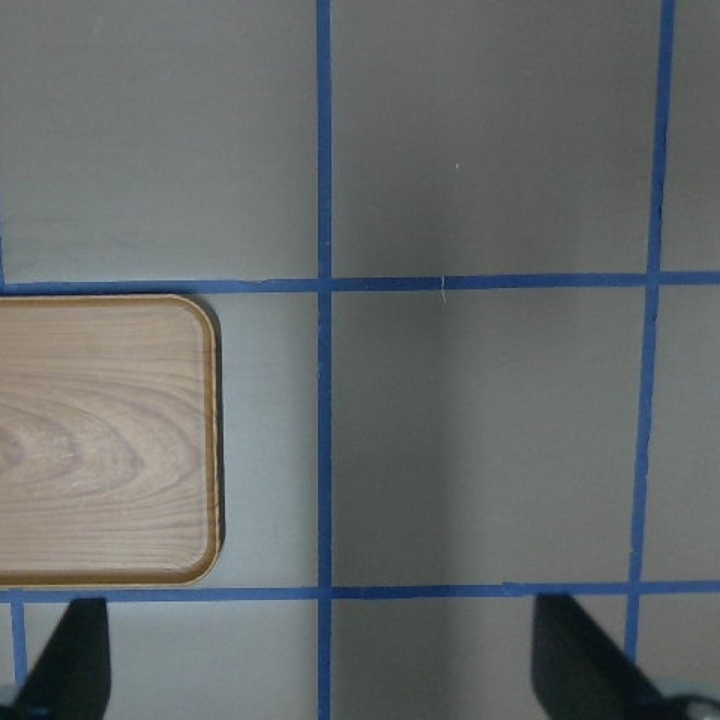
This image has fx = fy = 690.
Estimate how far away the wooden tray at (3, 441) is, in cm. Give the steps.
Real size ≈ 22.3 cm
Edge pixels: (8, 299), (12, 585)
Size in pixels = sqrt((12 - 8)^2 + (585 - 299)^2) = 286 px
Depth = focal length * real size / size in pixels = 690 * 22.3 / 286 = 53.8 cm
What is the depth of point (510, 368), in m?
0.519
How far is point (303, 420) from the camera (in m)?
0.526
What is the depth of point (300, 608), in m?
0.545
